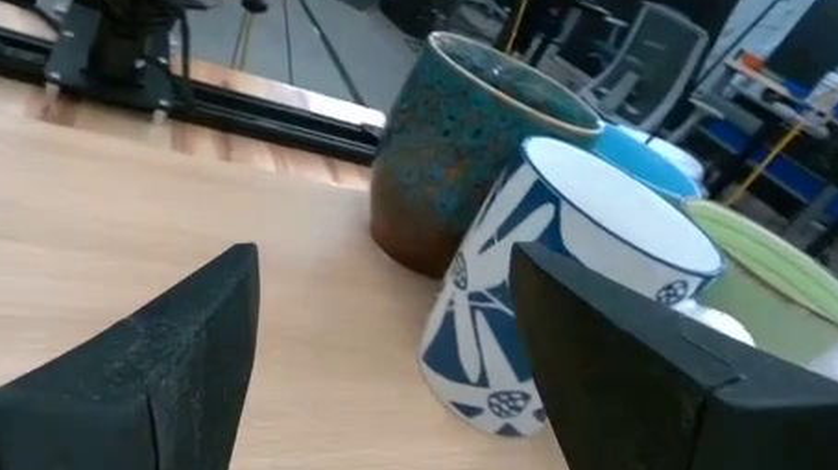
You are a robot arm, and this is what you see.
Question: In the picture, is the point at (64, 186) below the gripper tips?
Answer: no

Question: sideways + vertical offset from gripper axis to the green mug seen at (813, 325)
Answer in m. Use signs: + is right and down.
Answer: (+0.170, +0.082)

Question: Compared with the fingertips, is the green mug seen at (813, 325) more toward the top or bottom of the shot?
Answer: bottom

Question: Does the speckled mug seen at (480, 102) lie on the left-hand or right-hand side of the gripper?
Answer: right

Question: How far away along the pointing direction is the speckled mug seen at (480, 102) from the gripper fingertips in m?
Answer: 0.166

